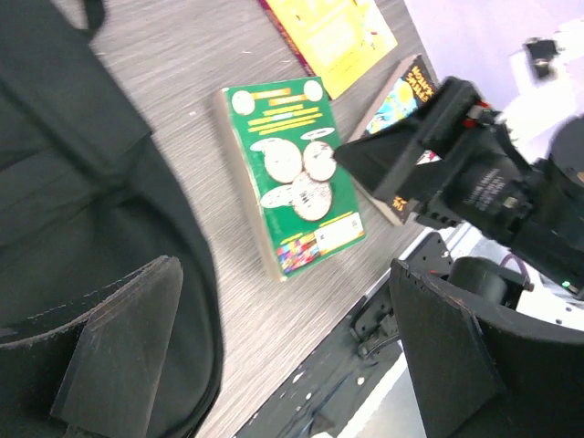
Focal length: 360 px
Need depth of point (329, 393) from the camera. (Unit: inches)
Around 17 inches
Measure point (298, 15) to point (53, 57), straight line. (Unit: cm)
Around 26 centimetres
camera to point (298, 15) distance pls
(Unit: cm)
Around 41 centimetres
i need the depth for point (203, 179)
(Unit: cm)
Around 36 centimetres
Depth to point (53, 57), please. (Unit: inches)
Around 10 inches
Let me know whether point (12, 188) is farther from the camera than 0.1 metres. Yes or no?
Yes
